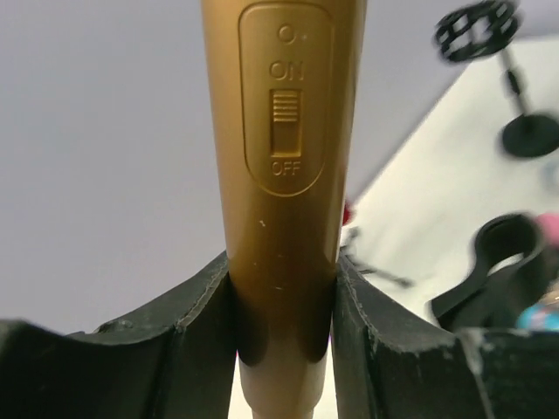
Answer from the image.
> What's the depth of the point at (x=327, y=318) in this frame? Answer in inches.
4.7 inches
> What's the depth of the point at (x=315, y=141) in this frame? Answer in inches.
3.2 inches
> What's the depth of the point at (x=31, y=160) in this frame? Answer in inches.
20.5 inches
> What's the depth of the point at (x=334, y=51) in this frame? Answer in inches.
2.9 inches
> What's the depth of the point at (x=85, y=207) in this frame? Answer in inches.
22.4 inches
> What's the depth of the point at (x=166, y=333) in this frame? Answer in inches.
2.7 inches
